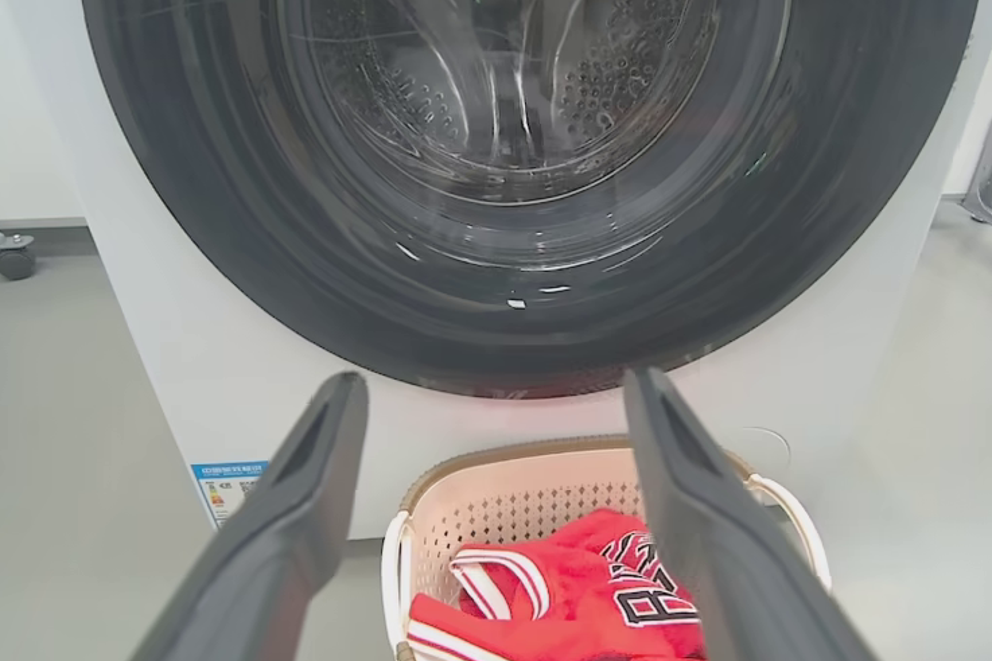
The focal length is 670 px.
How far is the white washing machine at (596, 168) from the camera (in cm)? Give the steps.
True size ≈ 54.9 cm
Edge pixels: (73, 168), (944, 168)
Size in the image = 944 - 73 = 871 px
Depth = focal length · true size / size in the image = 670 · 54.9 / 871 = 42.2 cm
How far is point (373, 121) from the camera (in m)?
0.43
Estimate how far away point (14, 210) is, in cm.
99.9
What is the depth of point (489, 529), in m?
0.54
